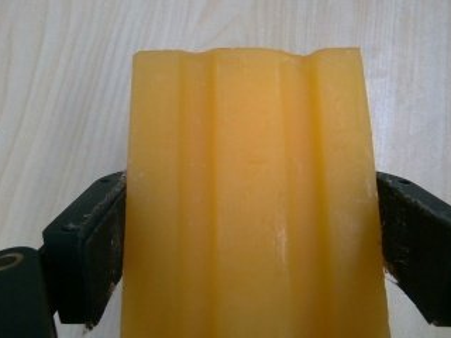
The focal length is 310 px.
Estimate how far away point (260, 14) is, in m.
0.191
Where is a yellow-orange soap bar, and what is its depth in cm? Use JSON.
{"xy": [254, 257], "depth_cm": 7.5}
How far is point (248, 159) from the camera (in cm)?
8.0
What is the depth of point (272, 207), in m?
0.078
